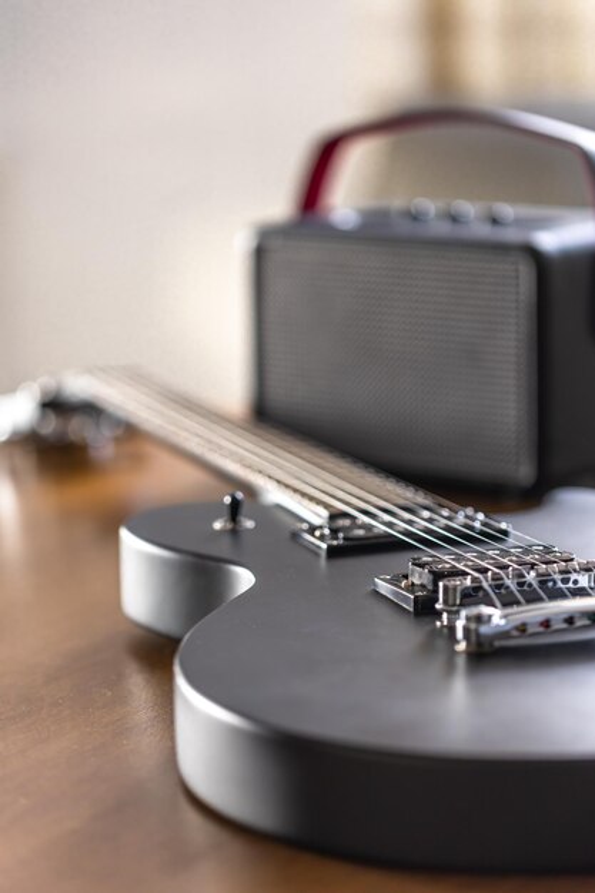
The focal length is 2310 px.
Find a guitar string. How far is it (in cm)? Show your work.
Location: (378, 512)
Opposite edges: (130, 384), (567, 594)
Span in the image = √((567 − 130)² + (594 − 384)²) = 485 px
Actual span ≈ 25.7 cm
Distance = focal length × actual span / span in the image = 2310 × 25.7 / 485 = 122.4 cm
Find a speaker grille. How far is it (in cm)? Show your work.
Location: (403, 351)
Opposite edges: (260, 288), (534, 411)
Span in the image = √((534 − 260)² + (411 − 288)²) = 300 px
Actual span ≈ 17.9 cm
Distance = focal length × actual span / span in the image = 2310 × 17.9 / 300 = 137.8 cm
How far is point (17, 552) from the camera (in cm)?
126.1
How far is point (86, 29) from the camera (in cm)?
184.2
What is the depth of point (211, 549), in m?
1.093
